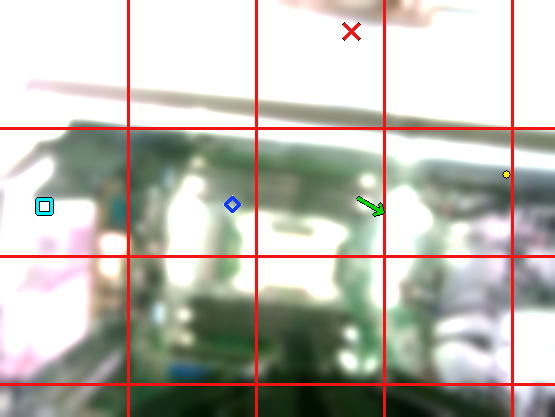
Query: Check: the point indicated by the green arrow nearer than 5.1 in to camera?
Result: no
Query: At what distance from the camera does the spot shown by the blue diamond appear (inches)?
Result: 12.6
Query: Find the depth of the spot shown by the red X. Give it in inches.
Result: 6.4
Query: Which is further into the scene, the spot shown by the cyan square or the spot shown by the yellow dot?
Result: spot shown by the yellow dot
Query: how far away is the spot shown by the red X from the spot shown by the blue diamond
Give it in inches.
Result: 7.6
